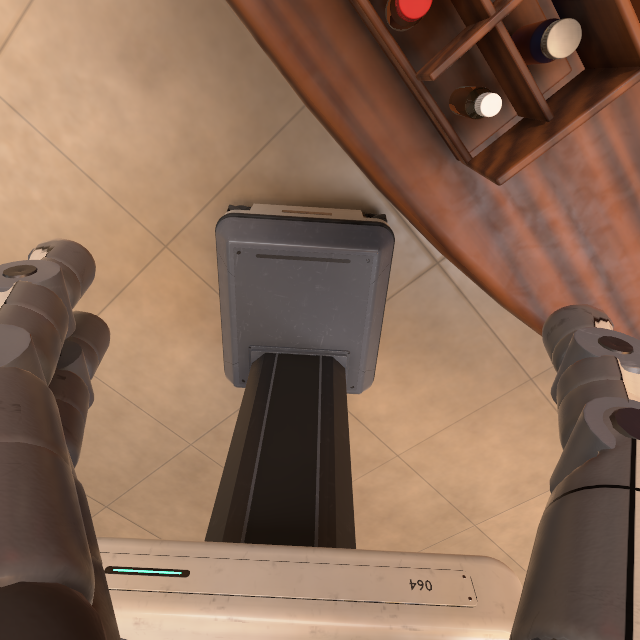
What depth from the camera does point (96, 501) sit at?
1985 mm

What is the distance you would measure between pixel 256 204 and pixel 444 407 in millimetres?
1055

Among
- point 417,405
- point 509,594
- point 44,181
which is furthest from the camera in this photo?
point 417,405

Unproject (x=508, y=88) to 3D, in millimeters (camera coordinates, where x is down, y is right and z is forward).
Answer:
(-208, 170, 382)

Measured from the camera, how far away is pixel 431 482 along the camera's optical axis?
1884mm

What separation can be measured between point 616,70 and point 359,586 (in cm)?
52.1

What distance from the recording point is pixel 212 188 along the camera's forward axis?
1.269 meters

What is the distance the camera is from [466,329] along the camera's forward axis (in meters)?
1.494

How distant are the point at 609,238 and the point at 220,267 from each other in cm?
91.0

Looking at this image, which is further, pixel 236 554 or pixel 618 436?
pixel 236 554

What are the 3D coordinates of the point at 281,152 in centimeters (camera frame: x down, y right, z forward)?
(-48.0, -11.0, 121.6)

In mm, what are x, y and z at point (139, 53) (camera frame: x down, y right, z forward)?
(-692, -469, 1102)

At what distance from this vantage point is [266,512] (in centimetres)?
77.3

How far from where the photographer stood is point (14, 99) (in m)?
1.160

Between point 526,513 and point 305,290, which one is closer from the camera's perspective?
point 305,290

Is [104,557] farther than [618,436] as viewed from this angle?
Yes

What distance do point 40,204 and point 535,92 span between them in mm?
1418

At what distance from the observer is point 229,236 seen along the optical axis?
108.9 cm

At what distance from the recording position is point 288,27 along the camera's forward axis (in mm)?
408

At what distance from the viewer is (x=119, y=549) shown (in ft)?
1.511

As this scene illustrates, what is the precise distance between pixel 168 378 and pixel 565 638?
1698 millimetres

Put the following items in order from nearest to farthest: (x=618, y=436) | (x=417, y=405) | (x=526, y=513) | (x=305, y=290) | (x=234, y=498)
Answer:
(x=618, y=436) → (x=234, y=498) → (x=305, y=290) → (x=417, y=405) → (x=526, y=513)
